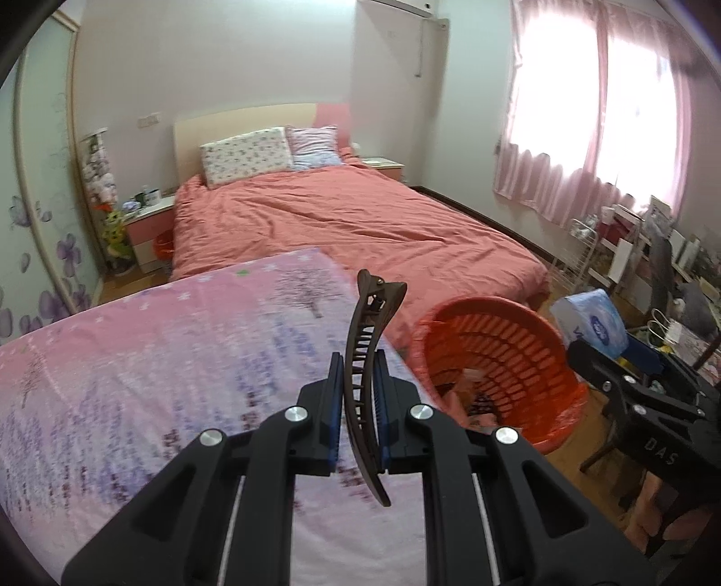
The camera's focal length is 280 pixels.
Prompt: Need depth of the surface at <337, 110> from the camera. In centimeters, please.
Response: It's 210.8 cm away.

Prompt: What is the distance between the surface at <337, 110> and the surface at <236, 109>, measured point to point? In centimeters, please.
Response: It's about 91.7 cm.

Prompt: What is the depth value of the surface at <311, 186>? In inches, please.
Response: Looks like 66.4 in.

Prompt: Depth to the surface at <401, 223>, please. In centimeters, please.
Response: 128.4 cm, roughly.

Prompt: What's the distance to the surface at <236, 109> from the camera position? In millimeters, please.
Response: The depth is 1652 mm.

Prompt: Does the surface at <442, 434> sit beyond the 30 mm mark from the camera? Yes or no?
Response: yes

